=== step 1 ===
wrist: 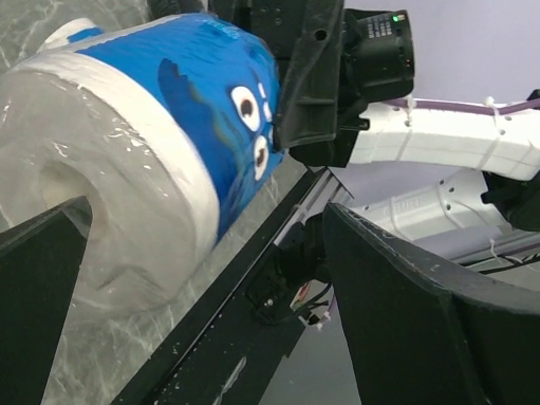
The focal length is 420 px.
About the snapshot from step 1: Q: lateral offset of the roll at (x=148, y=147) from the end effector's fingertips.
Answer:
1.7 cm to the left.
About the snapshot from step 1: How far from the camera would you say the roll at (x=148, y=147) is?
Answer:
13.0 cm.
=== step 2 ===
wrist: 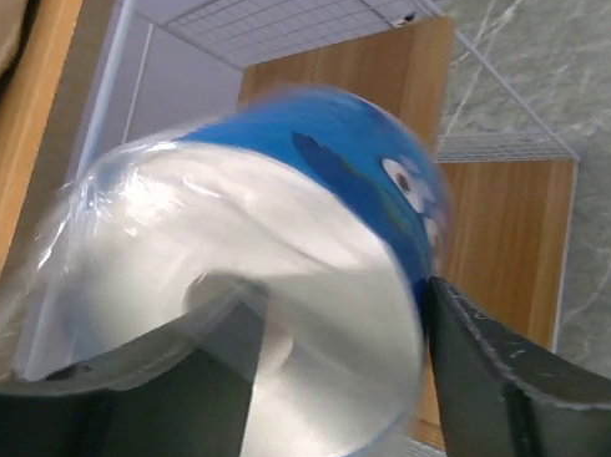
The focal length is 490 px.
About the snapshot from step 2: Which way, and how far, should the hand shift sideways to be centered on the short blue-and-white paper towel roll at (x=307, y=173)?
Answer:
0.9 cm to the left.
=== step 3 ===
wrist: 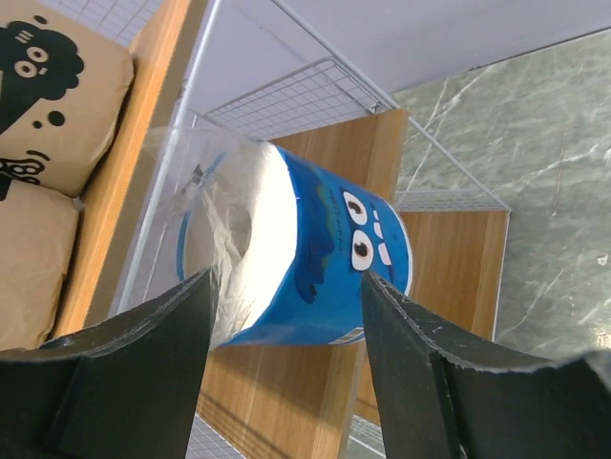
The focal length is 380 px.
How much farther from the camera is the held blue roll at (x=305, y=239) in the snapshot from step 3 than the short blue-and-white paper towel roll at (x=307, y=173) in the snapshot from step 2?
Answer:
4.4 cm.
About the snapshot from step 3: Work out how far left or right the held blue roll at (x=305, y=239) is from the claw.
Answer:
0.6 cm to the right.
